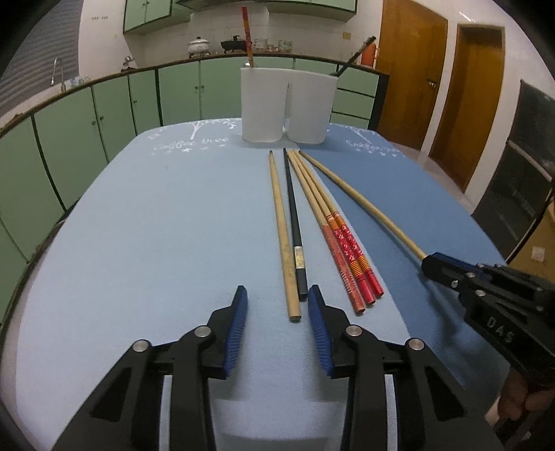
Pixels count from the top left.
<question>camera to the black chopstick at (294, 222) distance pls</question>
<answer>0.178 m.</answer>
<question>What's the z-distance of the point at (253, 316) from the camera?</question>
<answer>0.122 m.</answer>
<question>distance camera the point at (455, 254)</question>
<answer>0.172 m.</answer>
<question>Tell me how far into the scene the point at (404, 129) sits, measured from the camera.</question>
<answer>2.079 m.</answer>
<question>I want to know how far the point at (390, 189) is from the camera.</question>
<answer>0.247 m.</answer>
